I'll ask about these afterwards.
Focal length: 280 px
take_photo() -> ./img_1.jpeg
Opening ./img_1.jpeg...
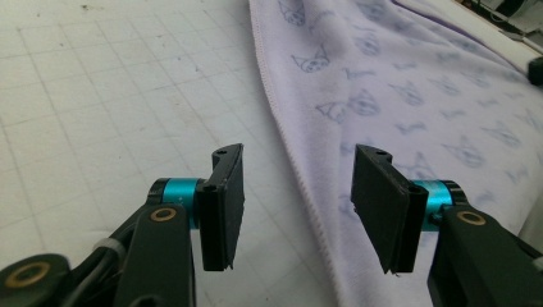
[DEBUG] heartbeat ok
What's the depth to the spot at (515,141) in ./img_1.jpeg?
0.228m

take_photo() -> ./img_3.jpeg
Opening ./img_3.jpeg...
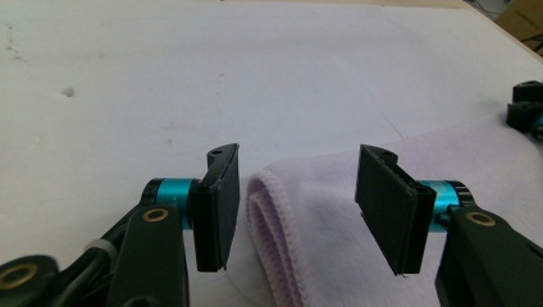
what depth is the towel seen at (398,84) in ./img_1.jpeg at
0.231m

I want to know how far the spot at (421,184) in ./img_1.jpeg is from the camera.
0.078m

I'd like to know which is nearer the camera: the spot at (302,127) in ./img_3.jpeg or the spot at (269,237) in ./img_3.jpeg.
The spot at (269,237) in ./img_3.jpeg

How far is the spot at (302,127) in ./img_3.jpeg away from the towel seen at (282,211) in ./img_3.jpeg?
0.086m

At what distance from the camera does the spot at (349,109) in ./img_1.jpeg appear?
0.192m

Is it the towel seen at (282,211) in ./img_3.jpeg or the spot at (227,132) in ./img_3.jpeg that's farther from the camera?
The spot at (227,132) in ./img_3.jpeg

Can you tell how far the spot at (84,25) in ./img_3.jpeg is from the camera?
0.175m

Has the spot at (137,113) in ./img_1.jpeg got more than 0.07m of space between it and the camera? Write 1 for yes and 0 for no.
1

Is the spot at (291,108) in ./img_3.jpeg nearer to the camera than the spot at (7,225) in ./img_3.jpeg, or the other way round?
The spot at (7,225) in ./img_3.jpeg

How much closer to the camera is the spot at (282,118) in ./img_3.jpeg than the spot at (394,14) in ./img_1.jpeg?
0.125m

